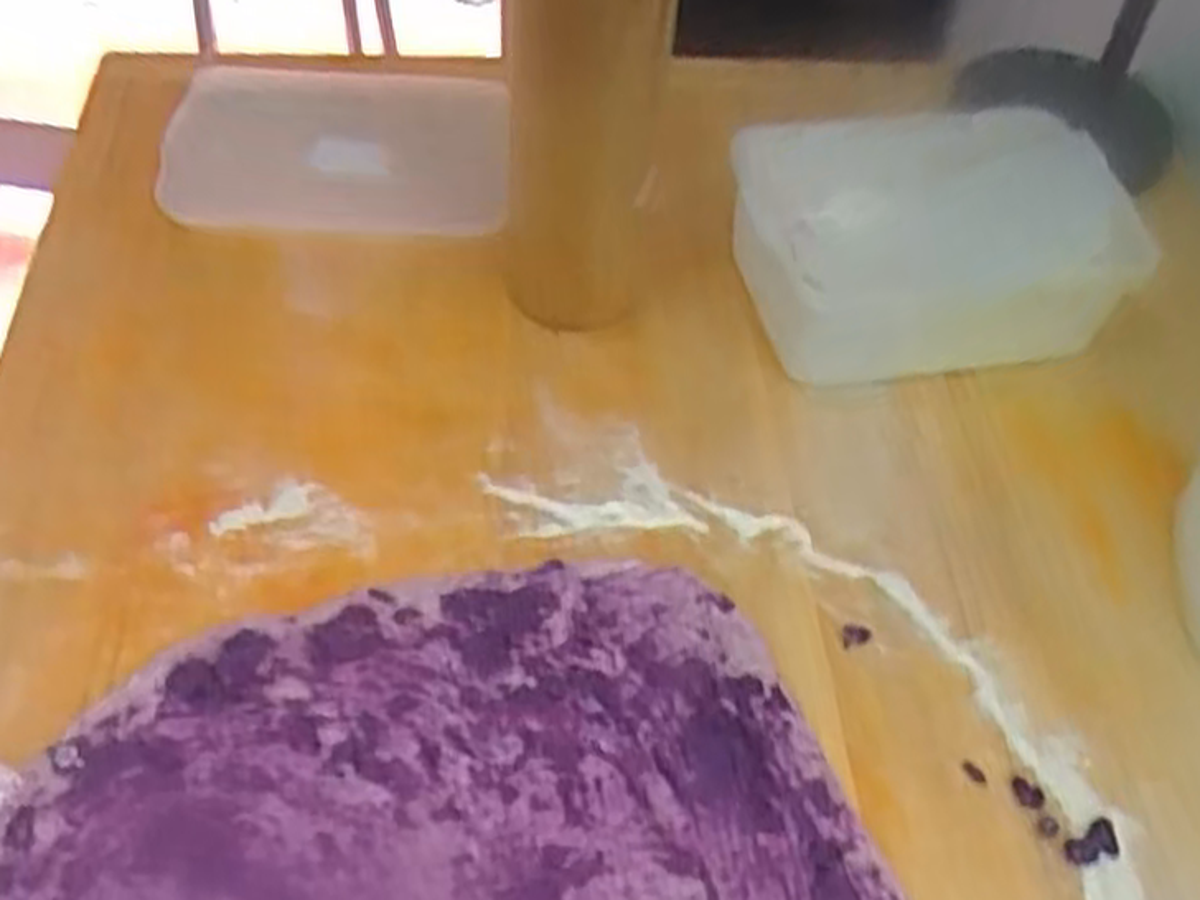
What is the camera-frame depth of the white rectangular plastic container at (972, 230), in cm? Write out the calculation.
Edge pixels: (737, 262), (1152, 233)
Physical size across the line of sight ≈ 23.5 cm
Apparent size = √((1152 − 737)² + (262 − 233)²) = 416 px
Focal length ≈ 1210 px
Depth = focal length × physical size / apparent size = 1210 × 23.5 / 416 = 68.4 cm
